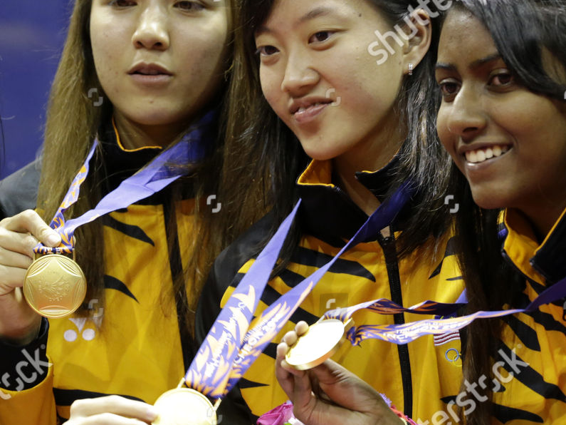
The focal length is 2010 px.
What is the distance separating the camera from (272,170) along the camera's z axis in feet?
15.3

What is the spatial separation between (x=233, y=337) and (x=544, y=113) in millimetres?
719

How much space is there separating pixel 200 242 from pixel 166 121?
14.4 inches

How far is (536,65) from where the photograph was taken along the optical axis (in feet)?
11.7

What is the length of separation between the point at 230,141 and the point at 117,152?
36 centimetres

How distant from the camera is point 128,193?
4654 mm

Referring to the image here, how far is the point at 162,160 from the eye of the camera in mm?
4813

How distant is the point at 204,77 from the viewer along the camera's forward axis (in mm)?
4936

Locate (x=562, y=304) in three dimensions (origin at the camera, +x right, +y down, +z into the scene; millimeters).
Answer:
(516, 171, 3733)

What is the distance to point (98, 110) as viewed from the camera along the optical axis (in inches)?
205

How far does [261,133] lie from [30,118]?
2.63 metres

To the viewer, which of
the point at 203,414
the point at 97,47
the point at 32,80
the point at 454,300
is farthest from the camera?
the point at 32,80

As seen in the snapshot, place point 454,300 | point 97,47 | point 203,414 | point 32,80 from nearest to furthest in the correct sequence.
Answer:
point 203,414, point 454,300, point 97,47, point 32,80

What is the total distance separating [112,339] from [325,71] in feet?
2.83

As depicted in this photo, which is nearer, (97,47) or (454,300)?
(454,300)

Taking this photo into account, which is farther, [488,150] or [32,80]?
[32,80]

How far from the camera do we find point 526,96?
3568mm

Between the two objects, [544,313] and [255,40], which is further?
[255,40]

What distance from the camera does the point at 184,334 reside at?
4649 mm

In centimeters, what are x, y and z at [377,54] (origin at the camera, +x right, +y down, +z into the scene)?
(20, -34, 427)

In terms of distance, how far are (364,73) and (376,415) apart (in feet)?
2.91

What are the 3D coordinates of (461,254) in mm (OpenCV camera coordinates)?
(352, 84, 3972)

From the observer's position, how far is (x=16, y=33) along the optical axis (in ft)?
23.4
